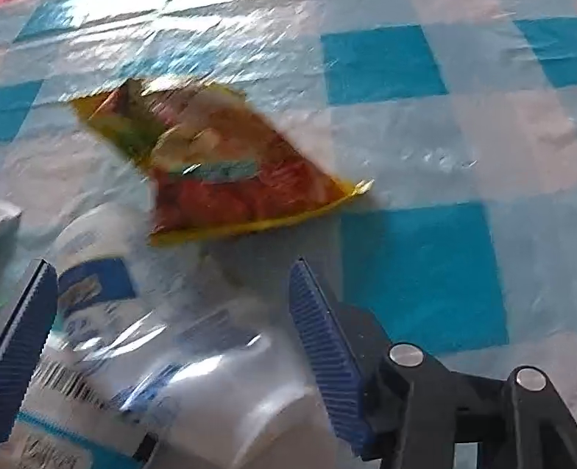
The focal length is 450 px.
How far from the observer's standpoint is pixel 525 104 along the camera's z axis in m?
0.184

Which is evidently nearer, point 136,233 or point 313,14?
point 136,233

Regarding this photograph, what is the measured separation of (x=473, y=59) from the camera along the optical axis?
0.203 meters

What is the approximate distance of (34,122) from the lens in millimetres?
221

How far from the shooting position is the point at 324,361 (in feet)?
0.309

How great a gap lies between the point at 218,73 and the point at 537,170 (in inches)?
6.35

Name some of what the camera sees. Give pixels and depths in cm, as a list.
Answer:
- white-blue wrapper (166, 364): 11.6 cm
- yellow-red snack bag (218, 167): 14.0 cm

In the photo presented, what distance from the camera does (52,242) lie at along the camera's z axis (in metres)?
0.177

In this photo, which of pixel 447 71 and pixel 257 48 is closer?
pixel 447 71

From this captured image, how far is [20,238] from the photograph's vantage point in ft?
0.588

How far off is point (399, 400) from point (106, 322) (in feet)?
0.275

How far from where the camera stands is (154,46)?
241mm

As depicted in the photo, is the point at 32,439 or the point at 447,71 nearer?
the point at 32,439

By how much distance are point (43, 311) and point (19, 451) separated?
5.0 cm

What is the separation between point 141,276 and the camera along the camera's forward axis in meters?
0.129

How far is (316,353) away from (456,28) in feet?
0.642

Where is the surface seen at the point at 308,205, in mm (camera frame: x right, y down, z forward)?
(7, -10, 155)

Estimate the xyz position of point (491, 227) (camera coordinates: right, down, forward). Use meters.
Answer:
(0.076, 0.000, 0.158)
